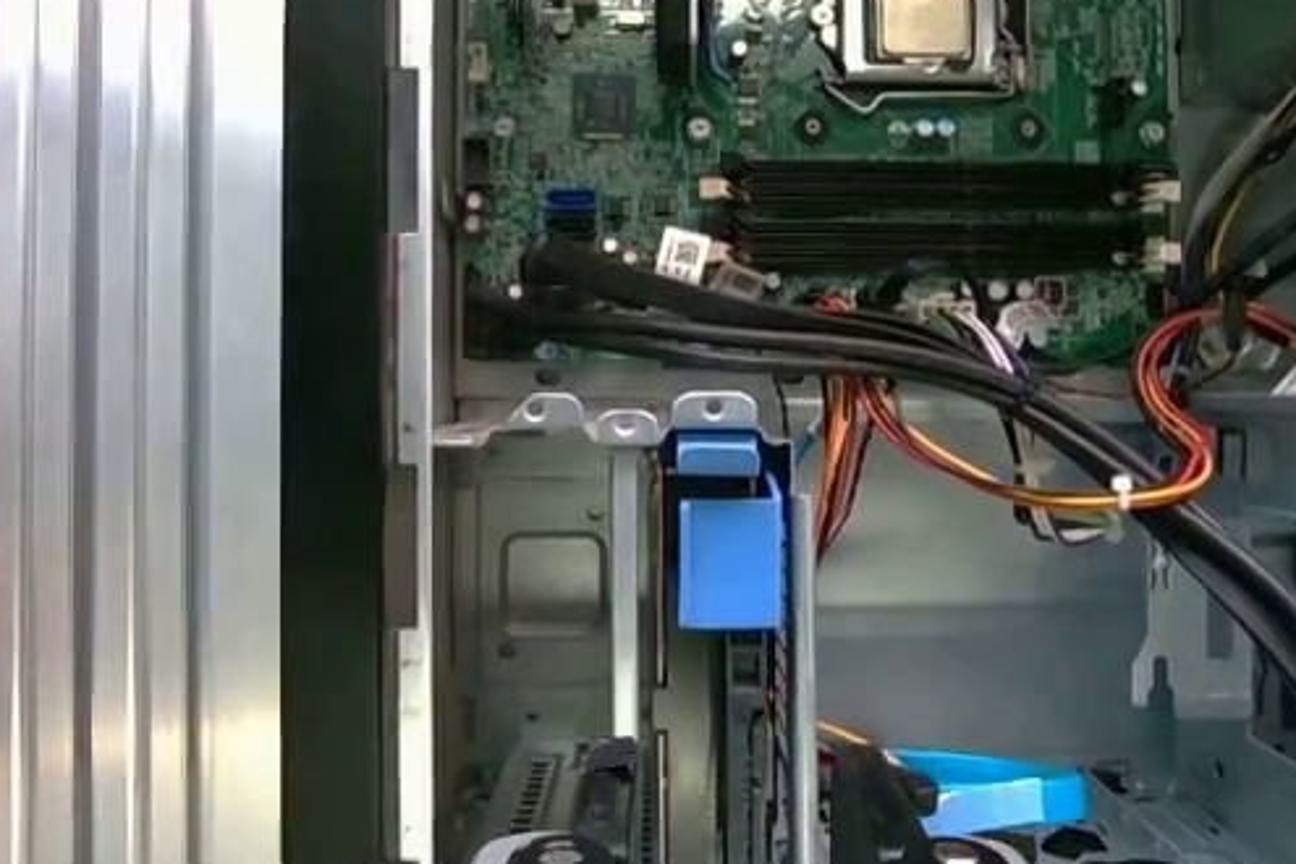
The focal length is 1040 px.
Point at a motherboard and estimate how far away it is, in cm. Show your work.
Pixel: (820, 30)
Edge pixels: (464, 47), (1169, 47)
Span in the image = 1169 - 464 = 705 px
Actual span ≈ 24.4 cm
Distance = focal length · actual span / span in the image = 1040 · 24.4 / 705 = 36.0 cm
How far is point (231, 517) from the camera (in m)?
0.363
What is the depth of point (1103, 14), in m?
0.359
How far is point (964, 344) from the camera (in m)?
0.317
